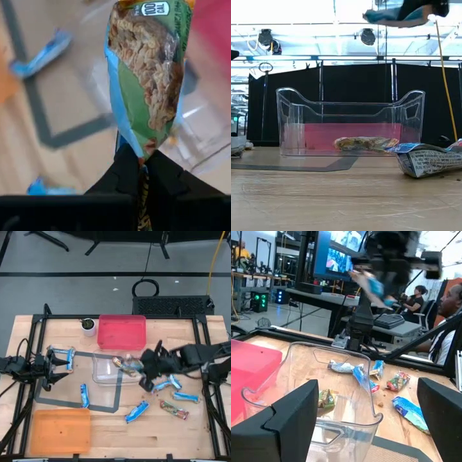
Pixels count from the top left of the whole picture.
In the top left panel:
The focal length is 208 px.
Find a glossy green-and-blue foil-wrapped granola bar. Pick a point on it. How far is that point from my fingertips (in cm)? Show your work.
Where the fingertips would meet: pixel (138, 152), depth ≈ 10.9 cm
Glossy green-and-blue foil-wrapped granola bar: pixel (148, 77), depth ≈ 8.4 cm
Ahead = object depth − fingertip depth = 8.4 − 10.9 = -2.5 cm
Right of the fingertips ≈ 0.2 cm
Down from the fingertips ≈ -3.4 cm
Distance = √(ahead² + right² + down²) = √((-2.5)² + 0.2² + (-3.4)²) = 4.2 cm
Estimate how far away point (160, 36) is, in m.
0.08
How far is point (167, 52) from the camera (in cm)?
8.3
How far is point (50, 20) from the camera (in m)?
0.42
